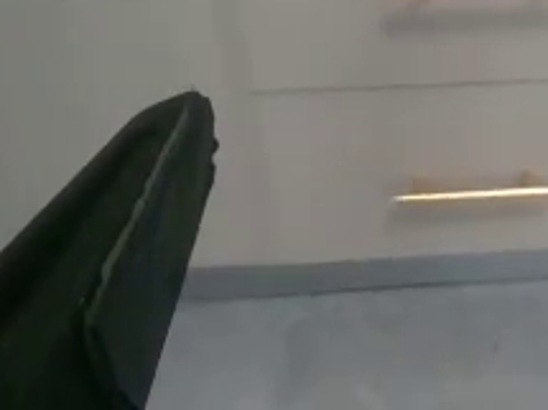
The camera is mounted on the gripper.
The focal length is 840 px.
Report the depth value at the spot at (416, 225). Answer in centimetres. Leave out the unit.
83.7

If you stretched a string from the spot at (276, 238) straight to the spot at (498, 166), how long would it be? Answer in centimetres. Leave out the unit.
23.3

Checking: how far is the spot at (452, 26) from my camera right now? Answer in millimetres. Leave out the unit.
667

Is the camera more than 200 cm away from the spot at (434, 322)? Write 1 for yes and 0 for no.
0

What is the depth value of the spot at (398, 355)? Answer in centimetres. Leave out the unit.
85.9

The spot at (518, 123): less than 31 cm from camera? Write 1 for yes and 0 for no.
0

